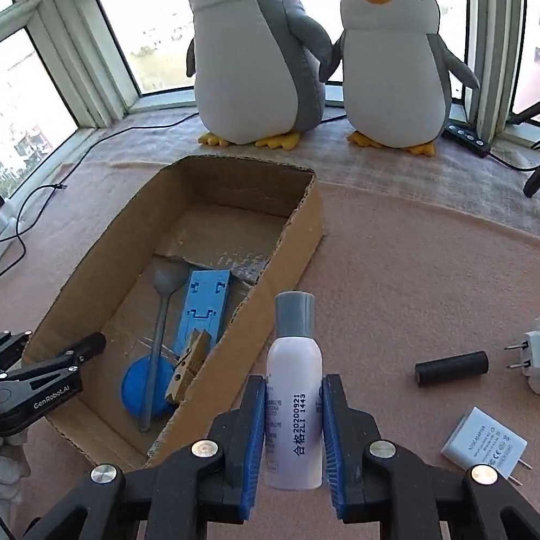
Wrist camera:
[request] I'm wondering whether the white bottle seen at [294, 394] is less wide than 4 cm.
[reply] yes
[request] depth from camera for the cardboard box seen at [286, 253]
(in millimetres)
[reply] Approximately 231 mm.
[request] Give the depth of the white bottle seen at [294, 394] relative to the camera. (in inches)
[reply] Its depth is about 4.2 in.
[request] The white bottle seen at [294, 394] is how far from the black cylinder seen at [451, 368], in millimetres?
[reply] Close to 145 mm.
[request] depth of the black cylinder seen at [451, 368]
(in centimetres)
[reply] 20.4 cm from the camera.
